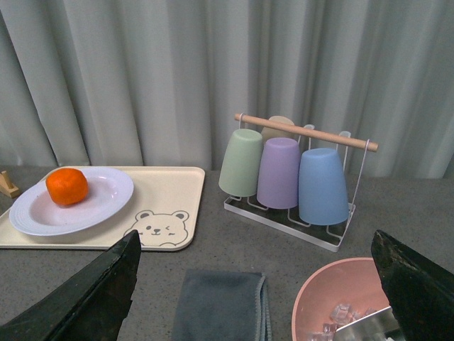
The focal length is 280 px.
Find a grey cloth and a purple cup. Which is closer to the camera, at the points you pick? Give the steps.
Grey cloth: pixel (221, 306), depth ≈ 37.6 cm
Purple cup: pixel (278, 172), depth ≈ 45.8 cm
Comparison: 37.6 < 45.8
Answer: grey cloth
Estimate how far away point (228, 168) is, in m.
0.511
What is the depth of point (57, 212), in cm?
57.2
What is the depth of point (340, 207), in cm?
42.9
